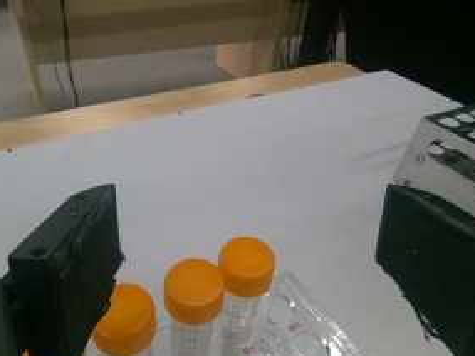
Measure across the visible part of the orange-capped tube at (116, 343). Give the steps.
True size ≈ 1.6 cm
Edges: (96, 343), (150, 343)
Size in the image = 150 - 96 = 54 px
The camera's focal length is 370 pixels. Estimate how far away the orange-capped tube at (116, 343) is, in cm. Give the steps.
Depth = focal length × true size / size in the image = 370 × 1.6 / 54 = 11.0 cm
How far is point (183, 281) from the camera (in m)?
0.124
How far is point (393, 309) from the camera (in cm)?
26.3
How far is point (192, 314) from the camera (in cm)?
12.1
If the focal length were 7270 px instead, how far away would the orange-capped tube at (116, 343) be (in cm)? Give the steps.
Depth = focal length × true size / size in the image = 7270 × 1.6 / 54 = 215.4 cm
